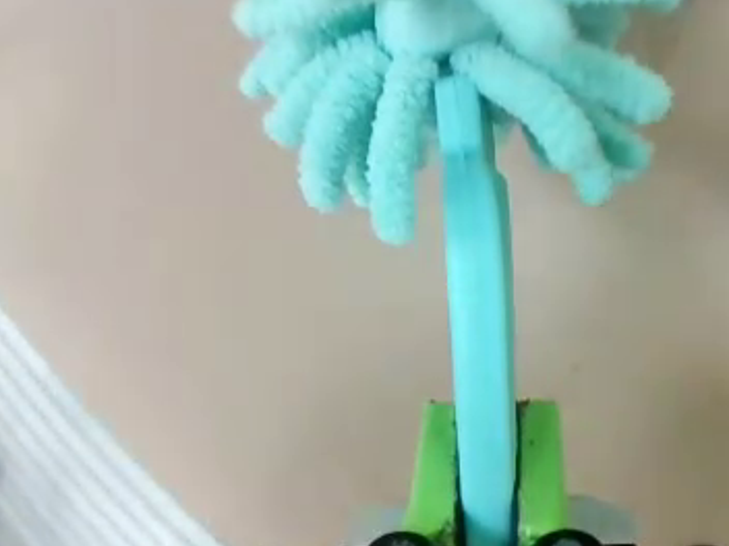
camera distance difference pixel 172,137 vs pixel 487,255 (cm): 21.6
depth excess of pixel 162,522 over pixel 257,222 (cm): 28.1
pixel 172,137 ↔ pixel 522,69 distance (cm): 24.8
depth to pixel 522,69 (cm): 10.2
